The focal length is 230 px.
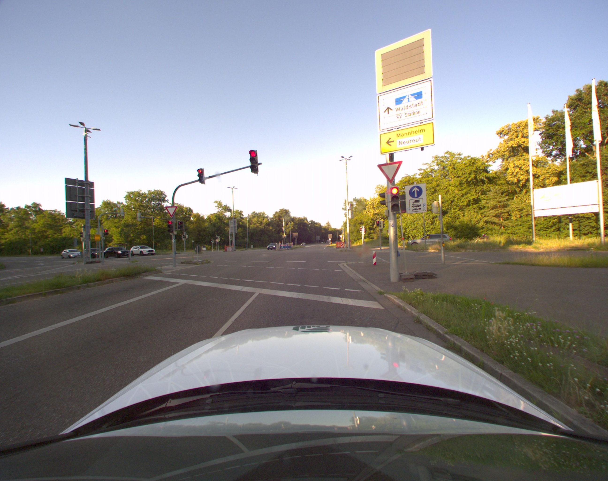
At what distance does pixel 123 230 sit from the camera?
65.0 meters

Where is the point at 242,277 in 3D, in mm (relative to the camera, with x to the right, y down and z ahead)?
(-2820, 1619, 9737)

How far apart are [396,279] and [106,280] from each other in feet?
36.5

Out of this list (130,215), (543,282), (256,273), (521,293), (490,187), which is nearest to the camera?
(521,293)

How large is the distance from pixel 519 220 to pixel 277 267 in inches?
1656

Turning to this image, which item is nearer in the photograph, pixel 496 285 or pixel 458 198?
pixel 496 285

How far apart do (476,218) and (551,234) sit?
8.90 meters

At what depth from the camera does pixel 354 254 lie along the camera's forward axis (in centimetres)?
2002

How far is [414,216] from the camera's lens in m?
43.6

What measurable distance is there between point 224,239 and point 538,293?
70.1 m

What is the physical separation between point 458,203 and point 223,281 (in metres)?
48.9

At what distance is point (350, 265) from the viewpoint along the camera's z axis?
12888 mm

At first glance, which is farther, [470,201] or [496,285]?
[470,201]

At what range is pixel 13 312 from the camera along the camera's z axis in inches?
209

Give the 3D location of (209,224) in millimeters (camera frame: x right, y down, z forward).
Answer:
(-33675, -4781, 77694)

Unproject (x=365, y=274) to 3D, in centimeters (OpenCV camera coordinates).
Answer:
(235, 145, 938)

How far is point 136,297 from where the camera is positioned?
639cm

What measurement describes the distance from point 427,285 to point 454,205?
41914 millimetres

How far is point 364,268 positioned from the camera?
1113cm

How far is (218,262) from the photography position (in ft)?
57.8

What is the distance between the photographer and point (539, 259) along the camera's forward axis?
9885 millimetres

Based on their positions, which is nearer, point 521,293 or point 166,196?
point 521,293

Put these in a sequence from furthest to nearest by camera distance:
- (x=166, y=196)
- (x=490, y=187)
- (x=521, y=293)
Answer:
(x=166, y=196)
(x=490, y=187)
(x=521, y=293)
